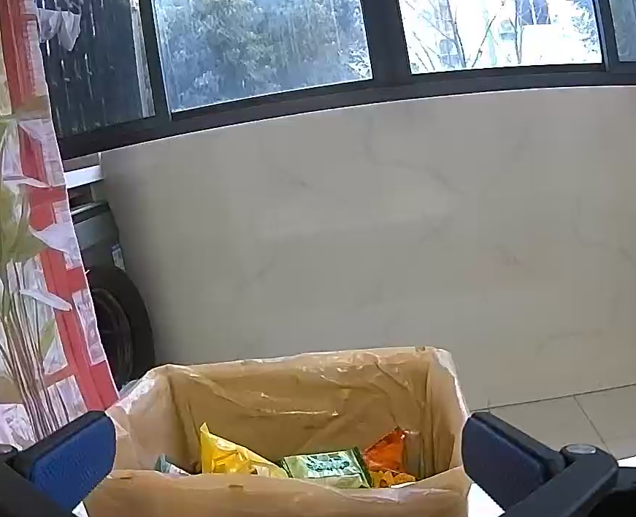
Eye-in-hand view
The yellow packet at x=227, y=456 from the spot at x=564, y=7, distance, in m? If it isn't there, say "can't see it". 1.68
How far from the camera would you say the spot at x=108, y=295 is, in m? 1.44
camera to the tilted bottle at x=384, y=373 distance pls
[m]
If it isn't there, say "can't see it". can't see it
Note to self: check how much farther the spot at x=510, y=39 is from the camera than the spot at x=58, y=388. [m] 0.68
